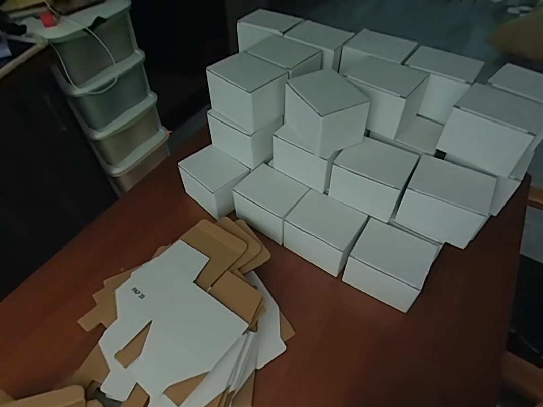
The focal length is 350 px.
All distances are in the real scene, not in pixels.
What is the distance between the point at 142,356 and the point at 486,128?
1.840 feet

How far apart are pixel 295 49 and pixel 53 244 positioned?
1.014 m

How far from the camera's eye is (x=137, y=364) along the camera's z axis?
17.94 inches

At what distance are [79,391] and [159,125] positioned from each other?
1261mm

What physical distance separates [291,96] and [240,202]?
0.209 metres

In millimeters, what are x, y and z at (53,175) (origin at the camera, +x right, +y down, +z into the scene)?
(-722, -93, 1160)

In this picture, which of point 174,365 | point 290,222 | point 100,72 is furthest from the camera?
point 100,72

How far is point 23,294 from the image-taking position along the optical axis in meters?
0.632

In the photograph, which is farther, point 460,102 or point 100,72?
point 100,72

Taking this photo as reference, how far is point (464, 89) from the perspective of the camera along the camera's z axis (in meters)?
0.544

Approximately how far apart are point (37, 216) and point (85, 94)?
422 millimetres

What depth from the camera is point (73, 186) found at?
4.038 ft

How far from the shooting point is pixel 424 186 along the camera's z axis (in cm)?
57.9

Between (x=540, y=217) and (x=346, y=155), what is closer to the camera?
(x=346, y=155)

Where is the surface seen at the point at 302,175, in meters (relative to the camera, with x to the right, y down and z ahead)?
(0.055, -0.051, 0.629)

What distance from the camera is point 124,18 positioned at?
1201 millimetres

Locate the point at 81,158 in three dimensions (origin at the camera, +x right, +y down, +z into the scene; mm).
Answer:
(-677, -160, 1248)

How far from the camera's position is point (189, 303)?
1.702ft

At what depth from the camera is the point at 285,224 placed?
593 millimetres

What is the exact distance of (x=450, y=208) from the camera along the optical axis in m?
0.506

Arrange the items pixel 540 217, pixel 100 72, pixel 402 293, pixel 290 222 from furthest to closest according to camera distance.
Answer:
pixel 540 217 > pixel 100 72 > pixel 290 222 > pixel 402 293

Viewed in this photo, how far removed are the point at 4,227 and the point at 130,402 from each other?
35.39 inches
